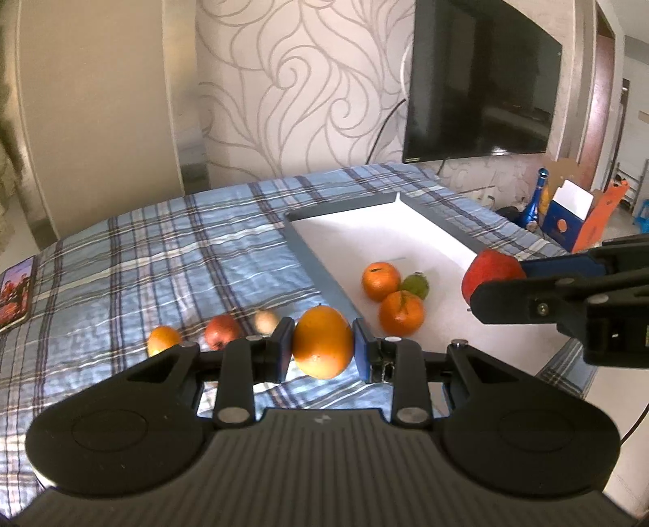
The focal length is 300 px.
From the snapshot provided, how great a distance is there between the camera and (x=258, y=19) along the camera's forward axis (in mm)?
440

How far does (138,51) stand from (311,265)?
0.451 m

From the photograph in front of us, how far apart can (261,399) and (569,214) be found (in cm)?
142.4

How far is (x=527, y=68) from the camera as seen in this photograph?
2.376 feet

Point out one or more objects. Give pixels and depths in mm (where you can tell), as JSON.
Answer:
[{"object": "phone", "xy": [16, 294]}, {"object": "green fruit", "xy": [416, 285], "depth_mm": 271}, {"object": "small tan fruit", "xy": [266, 321], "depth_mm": 249}, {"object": "dark TV", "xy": [483, 77], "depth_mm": 661}, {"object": "red apple", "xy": [221, 331], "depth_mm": 230}, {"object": "white tray", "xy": [406, 231], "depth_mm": 394}]

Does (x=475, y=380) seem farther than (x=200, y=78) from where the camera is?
No

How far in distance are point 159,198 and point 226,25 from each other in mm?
352

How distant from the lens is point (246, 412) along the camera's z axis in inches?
2.47

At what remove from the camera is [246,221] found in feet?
1.368

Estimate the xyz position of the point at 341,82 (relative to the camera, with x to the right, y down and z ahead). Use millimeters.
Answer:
(39, -381, 597)

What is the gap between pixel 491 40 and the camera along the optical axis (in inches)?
23.57

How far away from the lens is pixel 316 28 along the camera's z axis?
50.0 cm

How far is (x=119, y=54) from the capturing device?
327 millimetres

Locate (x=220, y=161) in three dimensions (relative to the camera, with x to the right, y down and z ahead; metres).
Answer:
(-0.209, -0.190, 0.574)

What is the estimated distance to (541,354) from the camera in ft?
0.726

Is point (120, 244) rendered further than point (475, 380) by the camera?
Yes

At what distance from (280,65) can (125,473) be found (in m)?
0.642
